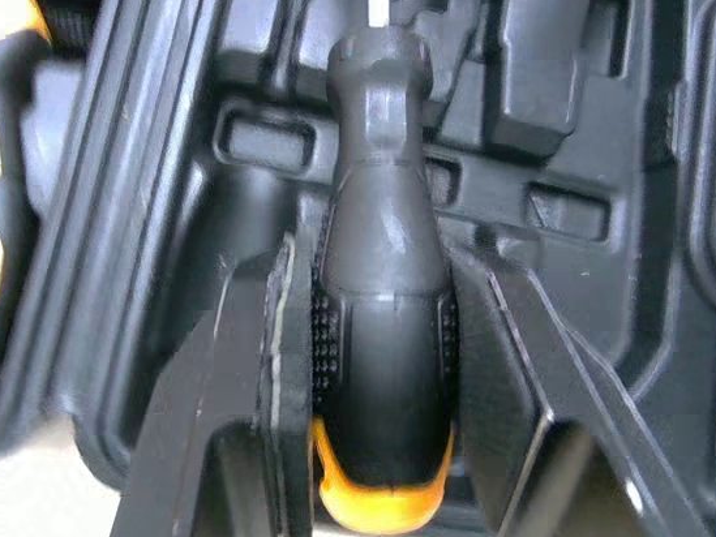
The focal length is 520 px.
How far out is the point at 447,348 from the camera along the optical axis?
7.6cm

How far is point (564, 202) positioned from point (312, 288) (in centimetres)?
10.0

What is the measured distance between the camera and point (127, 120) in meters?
0.115

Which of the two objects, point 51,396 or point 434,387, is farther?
point 51,396

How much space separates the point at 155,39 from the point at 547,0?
11.0 cm

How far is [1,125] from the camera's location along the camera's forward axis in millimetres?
114

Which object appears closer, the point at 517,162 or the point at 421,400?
the point at 421,400

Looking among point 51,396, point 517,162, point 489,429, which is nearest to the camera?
point 489,429

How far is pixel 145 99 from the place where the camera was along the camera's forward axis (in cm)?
11.7

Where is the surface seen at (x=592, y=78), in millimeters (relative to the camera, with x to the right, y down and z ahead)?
(68, -55, 149)

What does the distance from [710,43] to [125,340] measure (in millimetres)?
184

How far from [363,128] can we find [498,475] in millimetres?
60

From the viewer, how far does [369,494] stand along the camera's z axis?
7.3 cm

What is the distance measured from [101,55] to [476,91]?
0.098 m

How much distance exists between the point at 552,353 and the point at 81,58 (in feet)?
0.422

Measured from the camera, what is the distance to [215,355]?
60mm

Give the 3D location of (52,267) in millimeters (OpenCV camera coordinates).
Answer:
(-68, 0, 111)

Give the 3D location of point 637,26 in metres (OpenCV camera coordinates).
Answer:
(0.083, -0.072, 0.152)

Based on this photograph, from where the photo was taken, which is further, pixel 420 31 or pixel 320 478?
pixel 420 31

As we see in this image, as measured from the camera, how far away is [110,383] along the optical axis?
11.3cm

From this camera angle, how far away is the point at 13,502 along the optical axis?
12.9cm

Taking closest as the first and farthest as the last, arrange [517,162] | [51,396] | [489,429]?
1. [489,429]
2. [51,396]
3. [517,162]

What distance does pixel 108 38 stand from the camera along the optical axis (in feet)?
0.374
